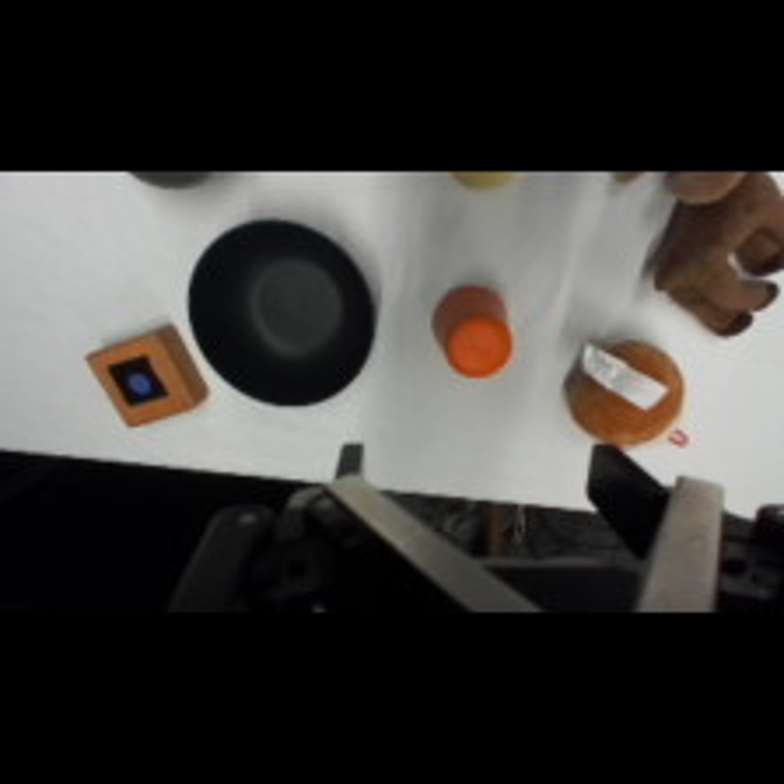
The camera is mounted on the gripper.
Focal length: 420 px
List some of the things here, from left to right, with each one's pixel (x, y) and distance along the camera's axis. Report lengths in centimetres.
orange wooden block: [155, 376]; 45.1 cm
black bowl: [278, 309]; 45.0 cm
orange cup: [470, 327]; 36.4 cm
brown stuffed animal: [698, 250]; 35.7 cm

